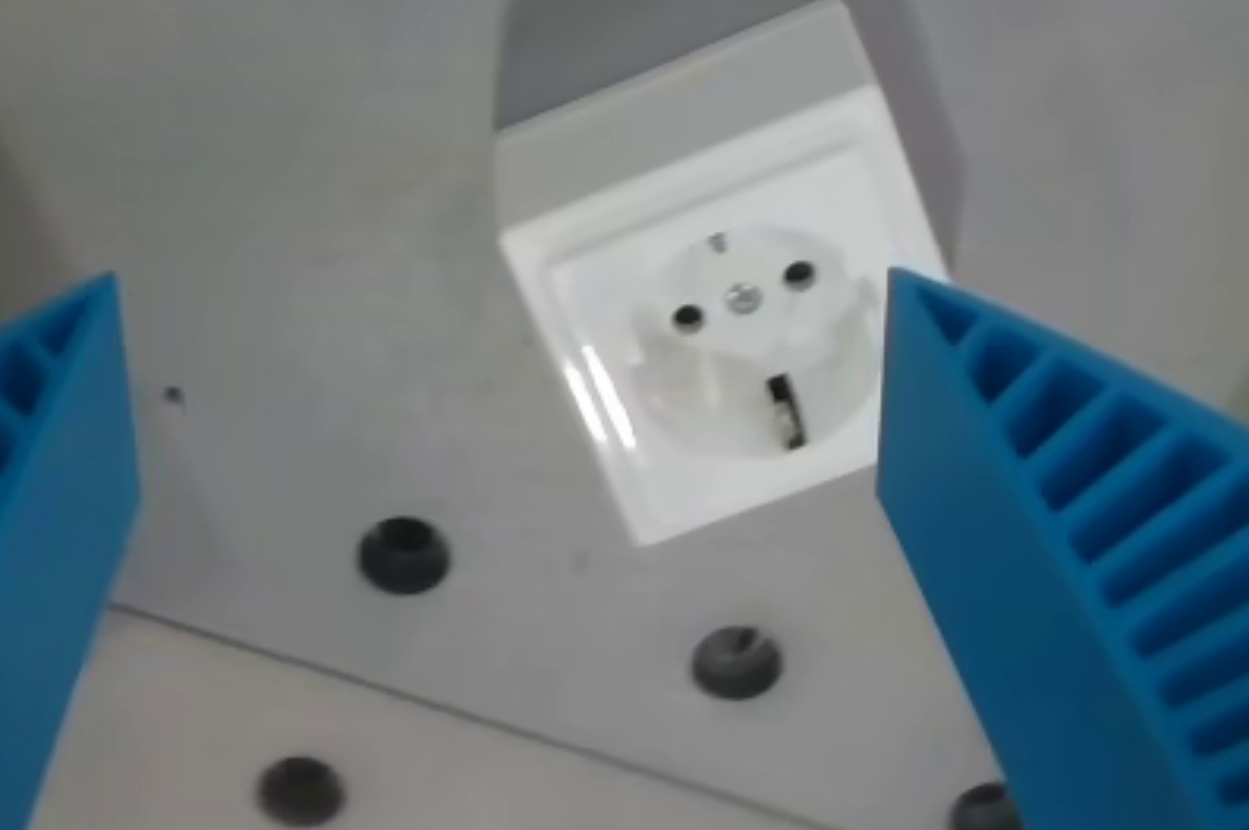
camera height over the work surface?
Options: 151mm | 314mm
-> 314mm
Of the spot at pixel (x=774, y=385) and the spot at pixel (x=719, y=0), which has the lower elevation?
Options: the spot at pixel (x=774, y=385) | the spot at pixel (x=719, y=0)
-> the spot at pixel (x=719, y=0)
